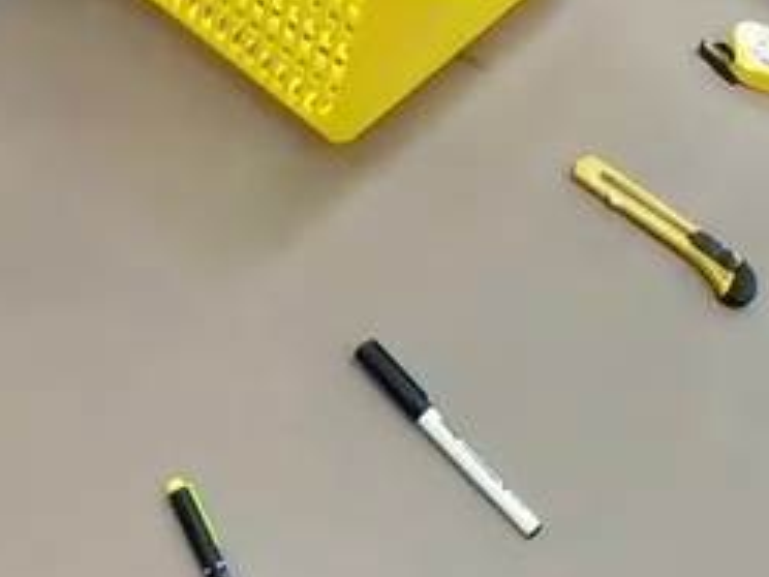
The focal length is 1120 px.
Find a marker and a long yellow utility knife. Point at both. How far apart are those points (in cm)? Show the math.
Marker: pixel (373, 361), depth ≈ 60.3 cm
Long yellow utility knife: pixel (727, 274), depth ≈ 71.4 cm
Offset in the image plane ≈ 23.6 cm
Depth offset = 71.4 - 60.3 = 11.1 cm
Total distance = √(offset in the image plane² + depth offset²) = √(23.6² + 11.1²) = 26.1 cm
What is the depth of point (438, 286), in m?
0.652
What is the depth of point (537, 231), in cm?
69.6
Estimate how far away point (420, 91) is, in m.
0.721
